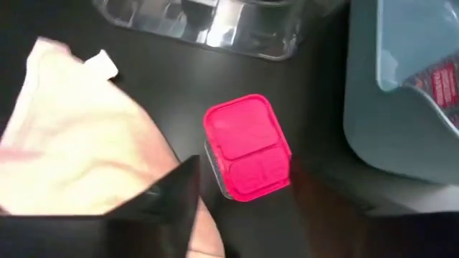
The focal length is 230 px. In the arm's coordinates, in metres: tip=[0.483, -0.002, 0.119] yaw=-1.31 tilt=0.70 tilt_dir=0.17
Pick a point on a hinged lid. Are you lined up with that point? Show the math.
Hinged lid: pixel (247, 146)
Where the gripper would land if lowered vertically: (241, 176)
Error right in the image ≈ 0.004 m
Error up in the image ≈ 0.019 m
Image right, in the arm's axes = (cos(yaw), sin(yaw)) = (cos(-1.31), sin(-1.31)) = (0.258, -0.966)
Image up, in the arm's axes = (-sin(yaw), cos(yaw)) = (0.966, 0.258)
Move = error right × image right + error up × image up = 0.004 × (0.258, -0.966) + 0.019 × (0.966, 0.258) = (0.019, 0.001) m
New position = tip + move = (0.483, -0.002) + (0.019, 0.001) = (0.502, -0.001) m
Length of the move = √(0.019² + 0.001²) = 0.019 m
Lined up (within 0.02 m)? 0.019 < 0.02, so yes
